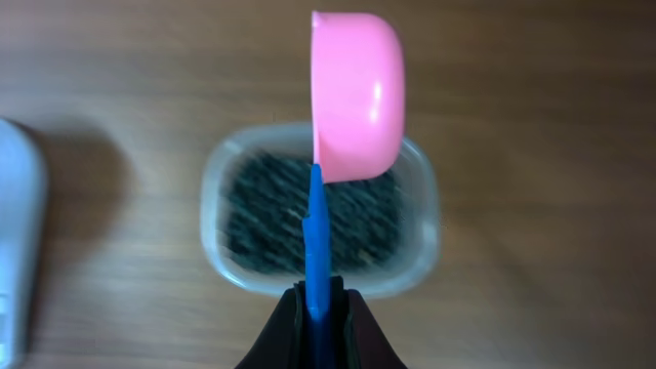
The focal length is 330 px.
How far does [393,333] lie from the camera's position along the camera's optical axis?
0.28m

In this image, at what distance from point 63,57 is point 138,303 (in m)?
0.25

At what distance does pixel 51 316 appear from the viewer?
0.925ft

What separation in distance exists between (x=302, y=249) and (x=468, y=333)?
0.17 metres

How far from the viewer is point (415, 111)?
12.78 inches

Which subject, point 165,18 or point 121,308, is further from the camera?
point 165,18

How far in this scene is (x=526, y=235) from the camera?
0.30m

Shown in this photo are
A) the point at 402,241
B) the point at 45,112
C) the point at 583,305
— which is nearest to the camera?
the point at 402,241

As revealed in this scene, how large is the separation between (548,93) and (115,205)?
43.2 centimetres

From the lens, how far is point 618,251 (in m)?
0.30

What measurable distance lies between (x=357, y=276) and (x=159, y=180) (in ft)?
0.66

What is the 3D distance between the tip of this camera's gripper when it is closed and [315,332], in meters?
0.02

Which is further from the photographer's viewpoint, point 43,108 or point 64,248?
point 43,108

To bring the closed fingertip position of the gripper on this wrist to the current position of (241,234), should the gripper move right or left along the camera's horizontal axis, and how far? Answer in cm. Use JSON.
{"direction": "left", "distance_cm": 5.7}

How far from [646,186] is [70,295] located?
0.54 m

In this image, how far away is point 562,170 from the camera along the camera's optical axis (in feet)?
1.03

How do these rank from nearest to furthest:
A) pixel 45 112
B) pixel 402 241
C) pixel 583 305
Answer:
pixel 402 241 < pixel 583 305 < pixel 45 112

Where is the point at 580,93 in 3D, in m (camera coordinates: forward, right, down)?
(0.332, 0.258, -0.091)

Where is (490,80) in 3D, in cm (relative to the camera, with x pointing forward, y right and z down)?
(33.3, 16.7, -10.4)

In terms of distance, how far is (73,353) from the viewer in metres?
0.28

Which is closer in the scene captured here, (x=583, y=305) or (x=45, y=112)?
(x=583, y=305)

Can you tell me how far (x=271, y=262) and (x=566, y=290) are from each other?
264 mm

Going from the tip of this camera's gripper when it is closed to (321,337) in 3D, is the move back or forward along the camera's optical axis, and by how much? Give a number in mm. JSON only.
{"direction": "back", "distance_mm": 20}

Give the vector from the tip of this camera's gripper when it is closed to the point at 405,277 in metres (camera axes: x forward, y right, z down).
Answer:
(0.130, 0.055, 0.028)

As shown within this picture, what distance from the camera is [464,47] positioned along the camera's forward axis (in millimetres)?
339

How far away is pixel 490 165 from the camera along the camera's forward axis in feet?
1.03

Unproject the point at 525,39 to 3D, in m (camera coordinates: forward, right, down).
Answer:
(0.342, 0.209, -0.150)
